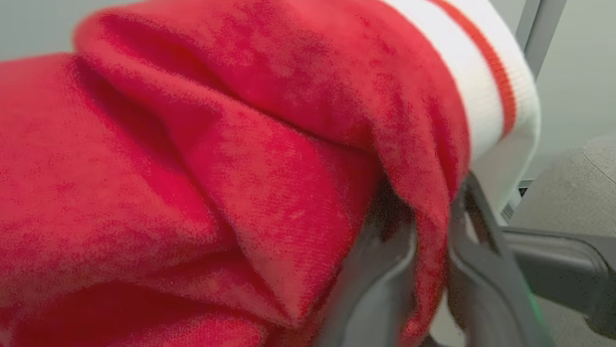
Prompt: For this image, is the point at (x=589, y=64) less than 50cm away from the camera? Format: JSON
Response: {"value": false}

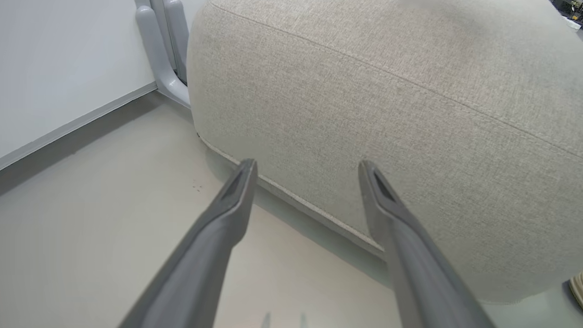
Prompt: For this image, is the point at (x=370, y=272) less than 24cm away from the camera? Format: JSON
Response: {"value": false}

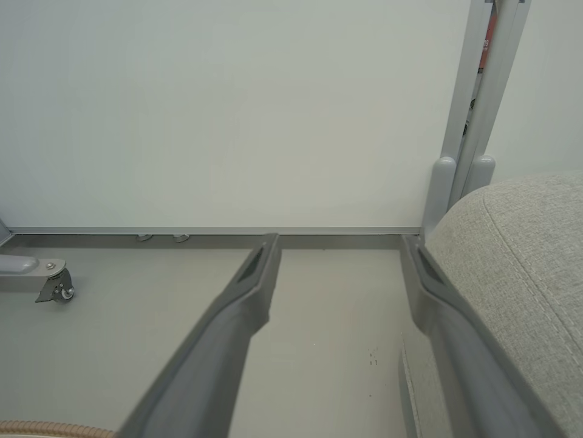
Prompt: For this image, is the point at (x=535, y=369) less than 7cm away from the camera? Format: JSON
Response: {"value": false}

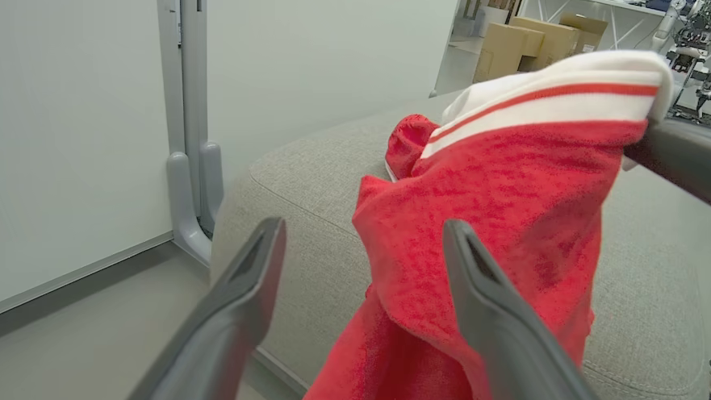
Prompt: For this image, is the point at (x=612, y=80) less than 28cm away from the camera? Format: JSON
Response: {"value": true}

